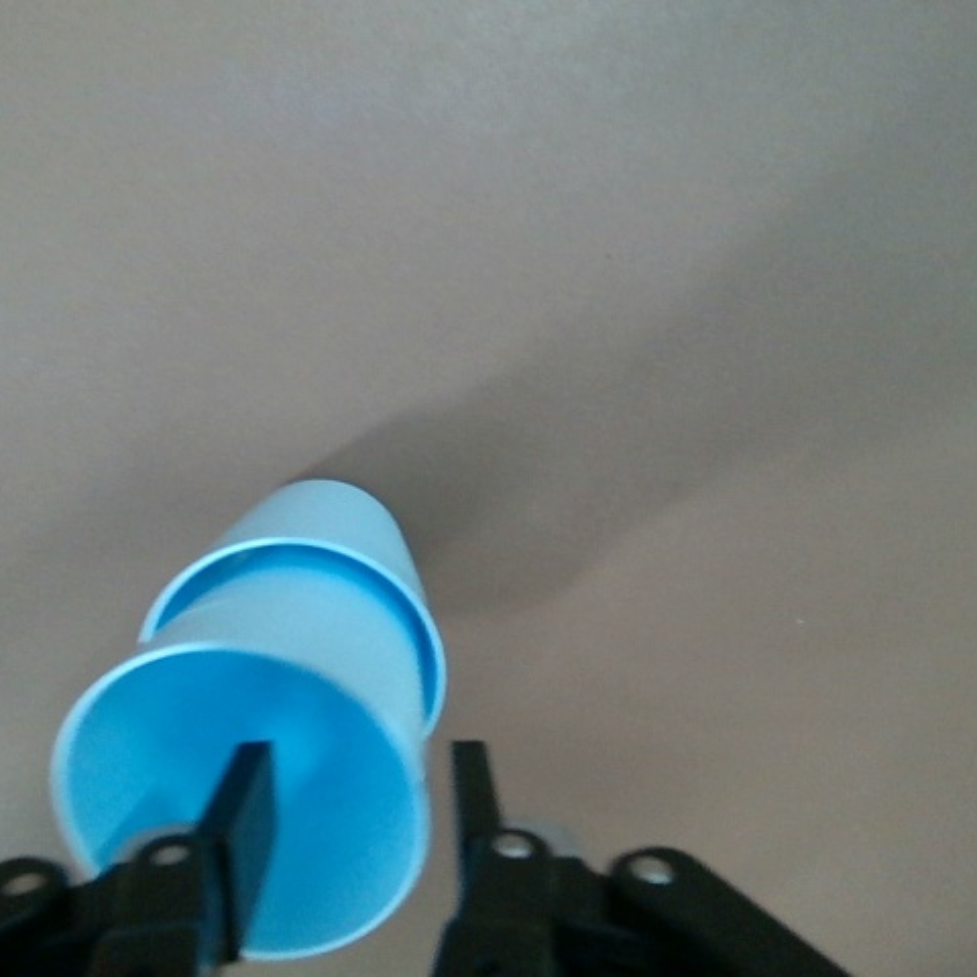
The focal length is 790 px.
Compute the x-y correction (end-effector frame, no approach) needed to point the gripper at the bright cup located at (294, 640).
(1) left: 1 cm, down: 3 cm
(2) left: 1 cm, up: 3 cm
(2)
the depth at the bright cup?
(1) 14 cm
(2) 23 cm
(1)
